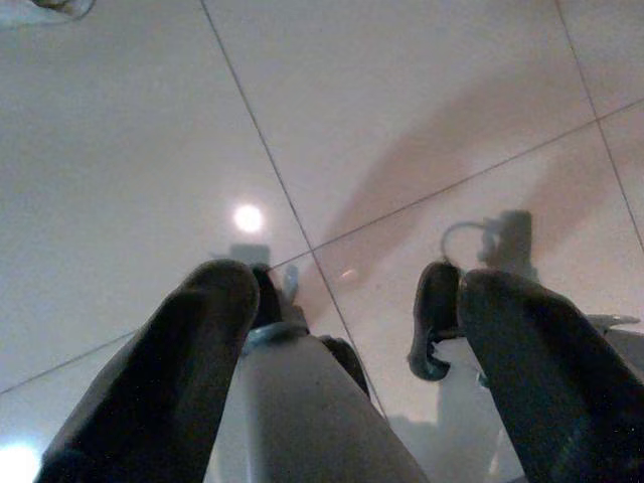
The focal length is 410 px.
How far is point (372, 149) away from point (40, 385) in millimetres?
576

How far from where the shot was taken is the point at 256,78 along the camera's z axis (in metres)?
0.600

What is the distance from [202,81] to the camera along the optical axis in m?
0.581

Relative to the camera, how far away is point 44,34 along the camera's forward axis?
54.1 centimetres

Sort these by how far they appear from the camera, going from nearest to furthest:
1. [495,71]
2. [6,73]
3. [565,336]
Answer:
[565,336], [6,73], [495,71]

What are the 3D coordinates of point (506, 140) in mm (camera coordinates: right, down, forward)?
(293, -162, 661)

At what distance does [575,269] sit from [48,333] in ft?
2.718

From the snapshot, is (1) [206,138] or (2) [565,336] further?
(1) [206,138]

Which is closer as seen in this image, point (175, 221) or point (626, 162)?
point (175, 221)

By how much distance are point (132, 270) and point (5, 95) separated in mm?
282

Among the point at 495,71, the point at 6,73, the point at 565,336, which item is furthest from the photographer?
the point at 495,71

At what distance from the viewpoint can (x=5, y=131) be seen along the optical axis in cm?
54.1

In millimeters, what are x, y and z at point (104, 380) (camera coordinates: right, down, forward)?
(-35, 22, 64)

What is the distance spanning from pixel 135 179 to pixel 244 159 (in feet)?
0.501

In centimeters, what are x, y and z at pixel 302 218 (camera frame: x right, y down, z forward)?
(-3.5, -3.2, 61.4)

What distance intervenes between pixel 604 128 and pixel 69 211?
0.852 meters

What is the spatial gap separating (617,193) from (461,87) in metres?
0.328

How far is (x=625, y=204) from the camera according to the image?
0.698 meters

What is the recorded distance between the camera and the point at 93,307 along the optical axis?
0.573 metres

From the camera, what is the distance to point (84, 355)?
0.569 metres

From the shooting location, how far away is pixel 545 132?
671mm

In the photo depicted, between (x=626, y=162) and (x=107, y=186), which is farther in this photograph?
(x=626, y=162)

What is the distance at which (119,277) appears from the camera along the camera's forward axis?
22.70 inches
